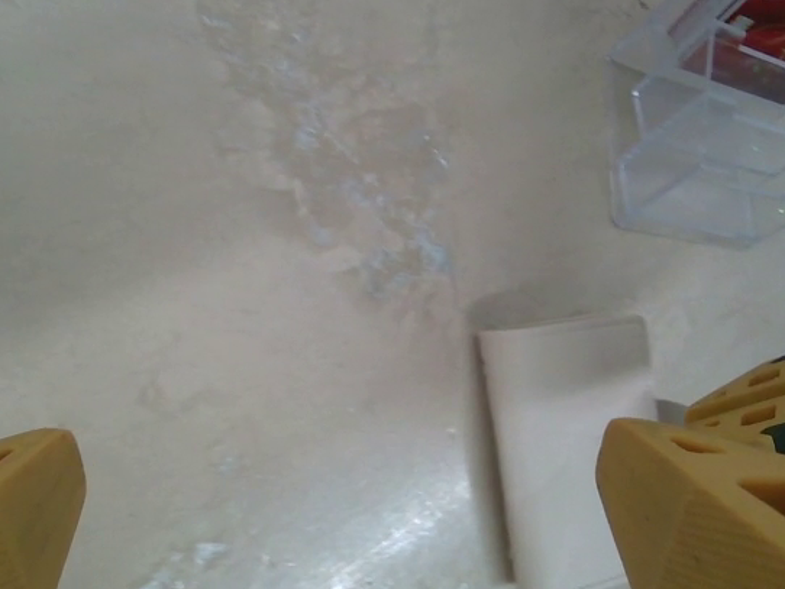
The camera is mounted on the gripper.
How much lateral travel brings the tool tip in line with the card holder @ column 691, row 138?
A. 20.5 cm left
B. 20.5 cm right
B
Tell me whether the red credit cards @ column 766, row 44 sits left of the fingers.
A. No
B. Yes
A
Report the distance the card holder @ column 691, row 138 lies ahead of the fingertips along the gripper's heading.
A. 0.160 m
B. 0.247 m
B
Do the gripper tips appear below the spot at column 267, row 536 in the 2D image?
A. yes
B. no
B
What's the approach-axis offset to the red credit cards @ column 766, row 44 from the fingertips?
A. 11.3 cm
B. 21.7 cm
B
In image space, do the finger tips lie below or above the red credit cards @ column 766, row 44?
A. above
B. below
B
